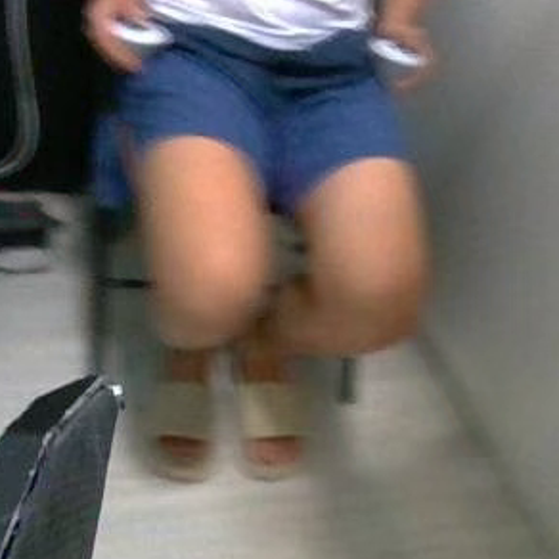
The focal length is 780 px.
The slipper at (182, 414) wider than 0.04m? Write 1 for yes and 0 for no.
1

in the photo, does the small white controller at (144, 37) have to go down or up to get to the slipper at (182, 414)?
Down

